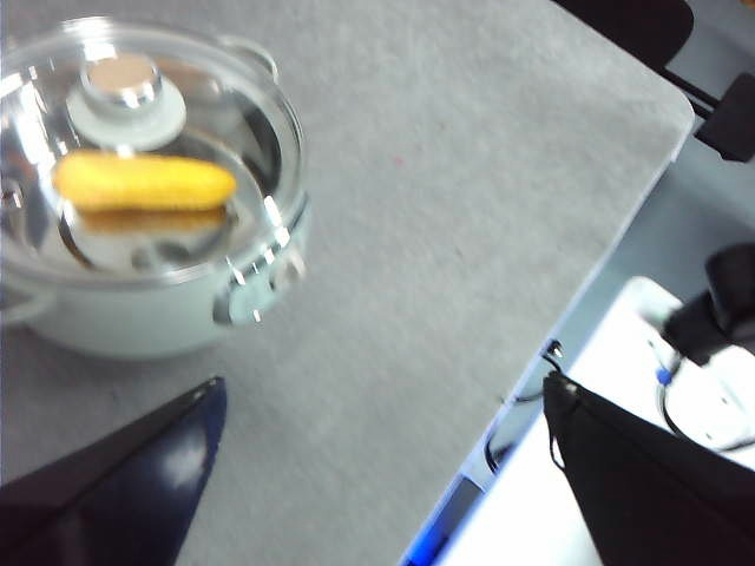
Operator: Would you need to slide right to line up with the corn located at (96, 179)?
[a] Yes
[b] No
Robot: [b]
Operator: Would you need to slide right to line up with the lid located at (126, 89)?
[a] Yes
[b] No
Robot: [b]
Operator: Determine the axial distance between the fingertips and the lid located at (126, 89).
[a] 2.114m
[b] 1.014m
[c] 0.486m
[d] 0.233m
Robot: [d]
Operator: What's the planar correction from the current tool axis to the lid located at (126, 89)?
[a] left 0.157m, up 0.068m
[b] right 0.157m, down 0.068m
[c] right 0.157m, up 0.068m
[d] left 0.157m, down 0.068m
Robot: [a]
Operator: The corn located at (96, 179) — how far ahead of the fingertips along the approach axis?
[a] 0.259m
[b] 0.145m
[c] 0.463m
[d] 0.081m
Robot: [a]
